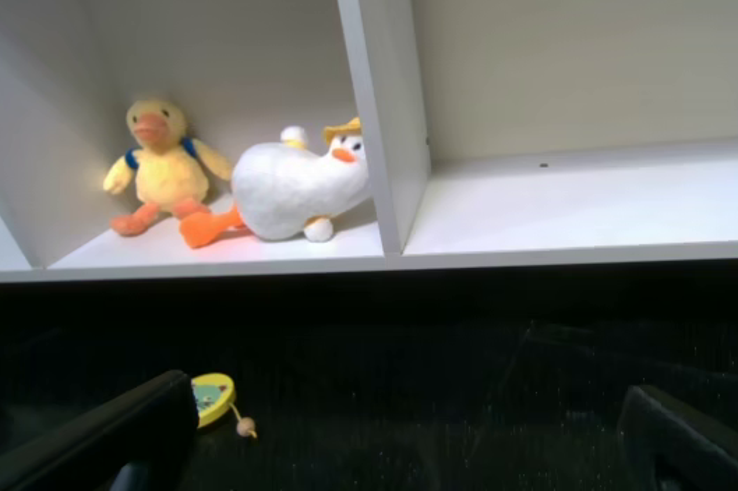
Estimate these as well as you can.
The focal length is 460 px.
> Which way, right or left, would I slide the gripper in a photo edit to move it toward the yellow plush duck? Return JSON.
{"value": "left"}
> If the image were mistakenly rotated a full 360 degrees, which side of centre would the yellow plush duck land on, left or right? Return JSON.
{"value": "left"}
